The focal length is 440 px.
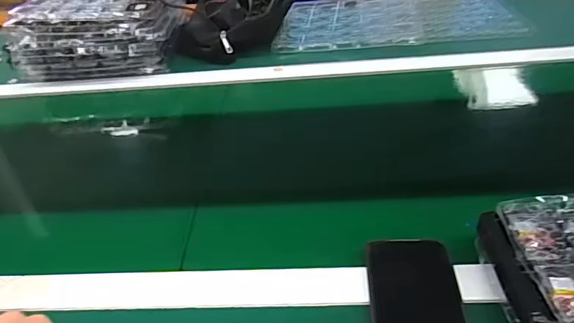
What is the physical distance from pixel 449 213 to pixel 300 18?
20.66 inches

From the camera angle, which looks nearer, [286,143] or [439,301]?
[439,301]

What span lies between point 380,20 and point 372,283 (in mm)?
645

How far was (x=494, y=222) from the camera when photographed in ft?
1.34

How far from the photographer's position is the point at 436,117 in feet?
2.50

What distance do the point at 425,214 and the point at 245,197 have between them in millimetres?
359

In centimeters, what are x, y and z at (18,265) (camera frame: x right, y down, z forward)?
(-64.1, 24.6, 103.9)

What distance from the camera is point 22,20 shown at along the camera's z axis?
2.630 feet

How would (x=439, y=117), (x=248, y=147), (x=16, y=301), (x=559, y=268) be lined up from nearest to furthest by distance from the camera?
(x=559, y=268) → (x=16, y=301) → (x=439, y=117) → (x=248, y=147)

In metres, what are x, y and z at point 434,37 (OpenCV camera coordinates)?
(0.280, -0.236, 0.843)

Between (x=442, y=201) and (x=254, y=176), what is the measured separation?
373 mm

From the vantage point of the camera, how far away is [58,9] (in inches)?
32.08

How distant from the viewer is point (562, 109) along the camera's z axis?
1523mm

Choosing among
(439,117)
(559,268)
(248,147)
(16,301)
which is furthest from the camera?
(248,147)

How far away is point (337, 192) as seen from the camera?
86.6cm

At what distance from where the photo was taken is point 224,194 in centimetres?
92.4

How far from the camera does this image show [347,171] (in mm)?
862

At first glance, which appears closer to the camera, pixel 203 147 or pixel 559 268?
pixel 559 268

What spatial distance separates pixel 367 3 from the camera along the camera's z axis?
0.98 m

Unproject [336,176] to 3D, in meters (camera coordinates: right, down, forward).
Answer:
(0.097, 0.029, 0.873)

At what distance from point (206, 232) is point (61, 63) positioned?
0.43 meters

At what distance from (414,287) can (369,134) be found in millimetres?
490

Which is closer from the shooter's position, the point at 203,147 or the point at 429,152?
the point at 429,152
